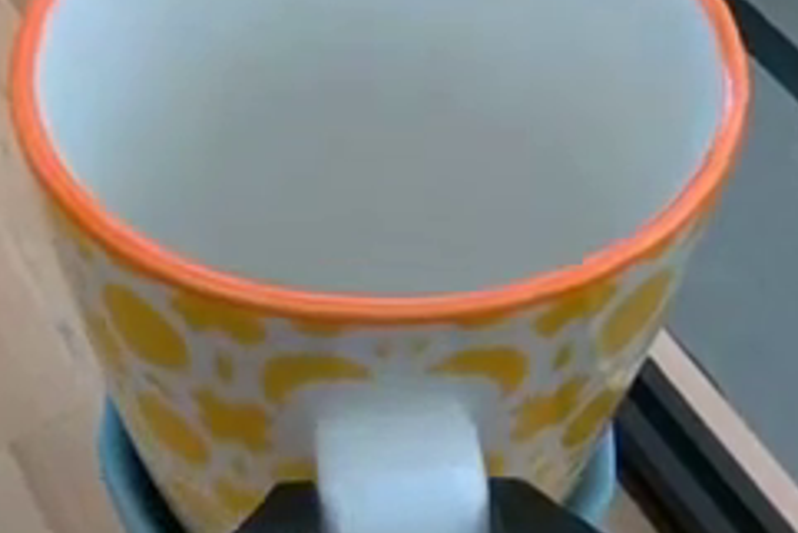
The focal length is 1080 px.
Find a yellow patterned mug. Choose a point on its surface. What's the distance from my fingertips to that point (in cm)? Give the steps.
Where the fingertips would meet: at (418, 515), depth: about 10.9 cm
Yellow patterned mug: at (379, 81), depth: about 16.3 cm
Forward = object depth - fingertip depth = 16.3 - 10.9 = 5.4 cm
Right of the fingertips: about -0.1 cm
Down from the fingertips: about -5.6 cm
Distance = sqrt(forward^2 + right^2 + down^2) = sqrt(5.4^2 + (-0.1)^2 + (-5.6)^2) = 7.8 cm
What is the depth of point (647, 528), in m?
0.28
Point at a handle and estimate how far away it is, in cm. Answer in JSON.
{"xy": [395, 435], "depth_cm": 11.2}
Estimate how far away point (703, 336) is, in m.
1.32
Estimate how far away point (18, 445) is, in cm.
28.3
